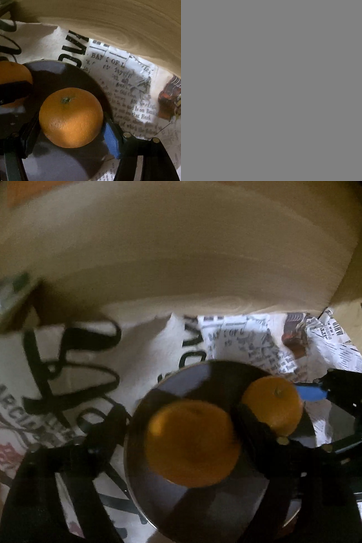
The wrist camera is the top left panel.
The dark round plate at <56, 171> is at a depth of 92 millimetres.
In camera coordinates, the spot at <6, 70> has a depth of 89 millimetres.
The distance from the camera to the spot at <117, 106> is 159 millimetres.
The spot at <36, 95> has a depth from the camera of 132 millimetres.
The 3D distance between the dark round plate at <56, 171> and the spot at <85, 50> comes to 185 millimetres.
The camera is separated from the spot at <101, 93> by 136 millimetres.
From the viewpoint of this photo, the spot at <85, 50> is 174 millimetres away.
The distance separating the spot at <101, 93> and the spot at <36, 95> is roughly 86 millimetres.
